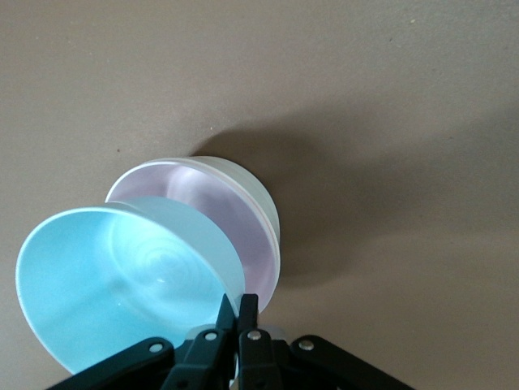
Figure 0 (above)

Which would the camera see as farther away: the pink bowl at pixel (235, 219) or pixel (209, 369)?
I think the pink bowl at pixel (235, 219).

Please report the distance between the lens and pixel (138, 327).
I'd say 19.9 cm.

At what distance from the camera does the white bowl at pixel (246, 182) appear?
The white bowl at pixel (246, 182) sits about 19.9 cm away.

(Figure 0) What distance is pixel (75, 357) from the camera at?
Roughly 17.6 cm.

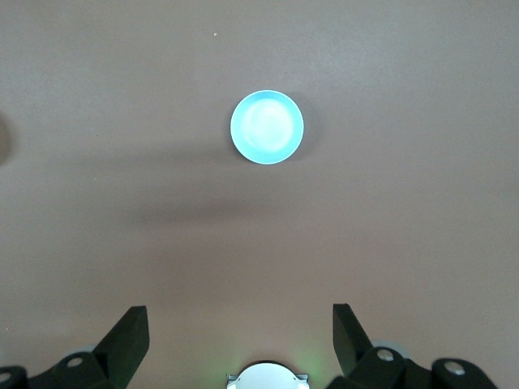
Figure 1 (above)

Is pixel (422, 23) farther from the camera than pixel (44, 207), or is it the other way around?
Farther: pixel (44, 207)

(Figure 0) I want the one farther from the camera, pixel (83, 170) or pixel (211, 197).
Pixel (83, 170) is the farther one.

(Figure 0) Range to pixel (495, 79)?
15.9 cm.

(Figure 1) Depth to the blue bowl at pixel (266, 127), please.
I'd estimate 55.1 cm.

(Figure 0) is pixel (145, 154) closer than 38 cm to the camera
Yes

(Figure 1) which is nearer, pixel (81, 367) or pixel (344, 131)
Pixel (81, 367) is the nearer one.

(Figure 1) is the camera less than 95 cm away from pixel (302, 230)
Yes

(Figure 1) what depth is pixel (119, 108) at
I'd say 55.9 cm.

